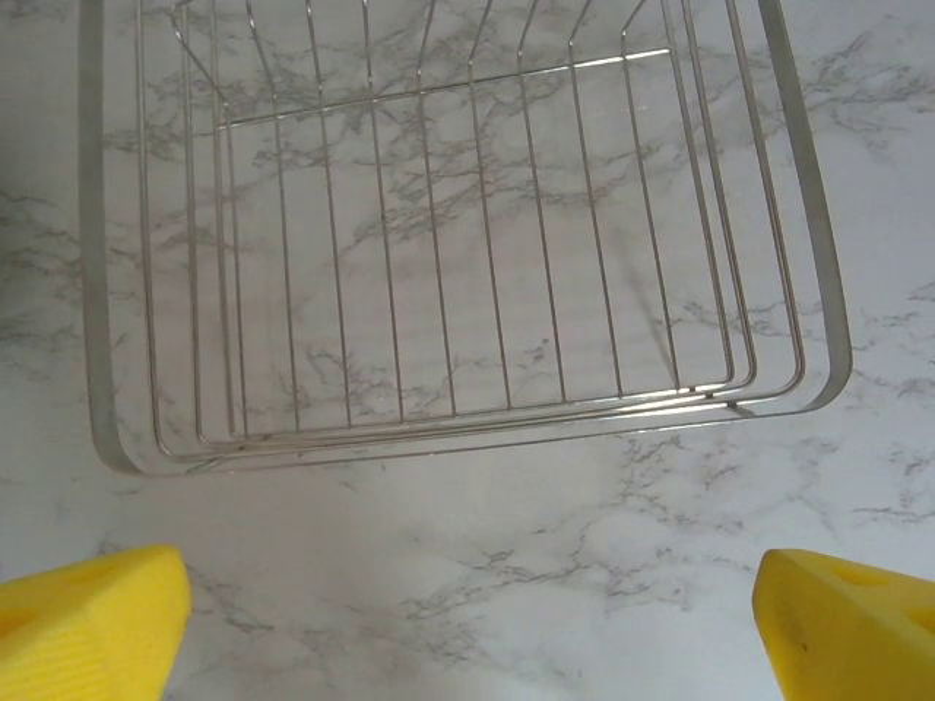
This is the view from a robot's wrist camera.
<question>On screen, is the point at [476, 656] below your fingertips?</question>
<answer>yes</answer>
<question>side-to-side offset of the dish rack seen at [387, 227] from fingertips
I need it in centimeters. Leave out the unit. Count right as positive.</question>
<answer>-5.4</answer>
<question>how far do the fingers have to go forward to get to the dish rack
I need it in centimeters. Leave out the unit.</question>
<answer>29.2</answer>
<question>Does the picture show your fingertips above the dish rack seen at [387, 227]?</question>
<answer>no</answer>
